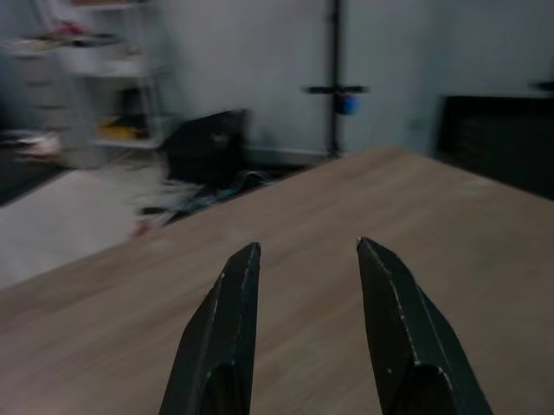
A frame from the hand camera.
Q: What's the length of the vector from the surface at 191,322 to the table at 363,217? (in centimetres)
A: My estimate is 40.3cm.
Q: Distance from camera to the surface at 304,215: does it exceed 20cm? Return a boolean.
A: true
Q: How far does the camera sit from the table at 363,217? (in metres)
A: It's roughly 0.459m from the lens.
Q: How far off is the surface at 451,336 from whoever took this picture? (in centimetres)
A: It's 6.9cm away.
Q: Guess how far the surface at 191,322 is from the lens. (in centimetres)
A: I'd estimate 7.7cm.
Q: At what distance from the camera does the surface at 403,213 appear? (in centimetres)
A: About 46.1cm.
